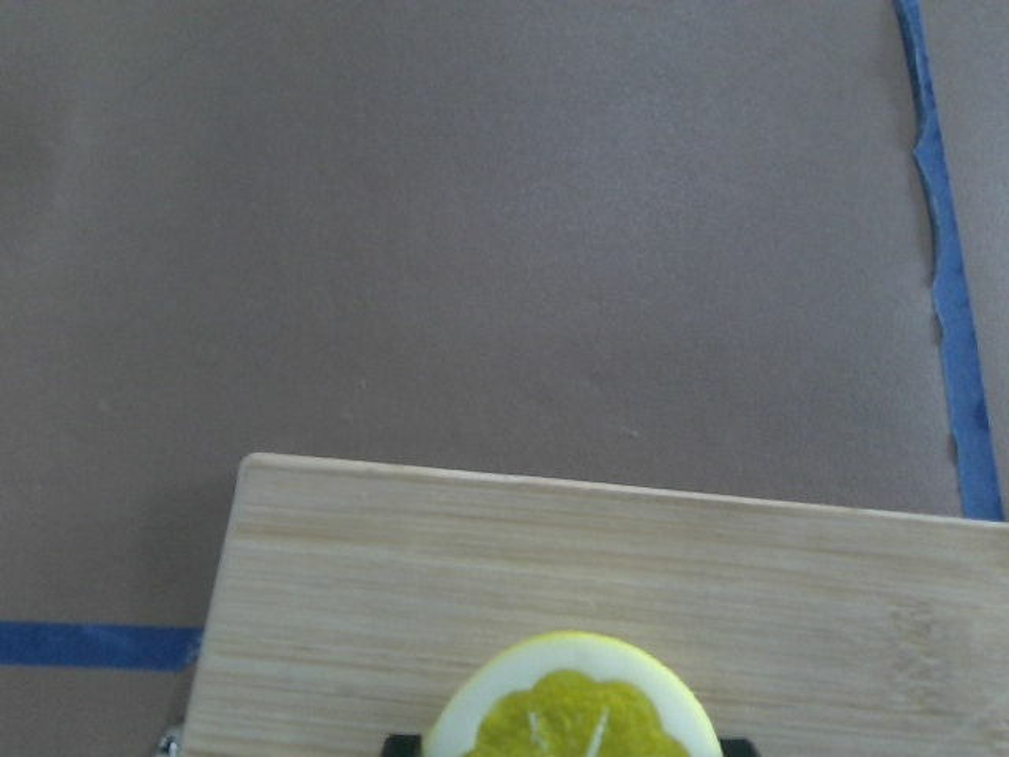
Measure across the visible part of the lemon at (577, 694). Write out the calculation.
Actual size ≈ 4.2 cm
Opposite edges: (454, 694), (692, 694)
Apparent size = 692 - 454 = 238 px
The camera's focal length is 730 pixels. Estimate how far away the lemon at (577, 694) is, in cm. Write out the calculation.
Depth = focal length * actual size / apparent size = 730 * 4.2 / 238 = 12.9 cm
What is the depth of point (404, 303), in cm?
20.4
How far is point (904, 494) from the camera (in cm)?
18.7
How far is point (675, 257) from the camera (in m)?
0.207
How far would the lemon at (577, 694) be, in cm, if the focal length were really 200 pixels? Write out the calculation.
Depth = focal length * actual size / apparent size = 200 * 4.2 / 238 = 3.5 cm
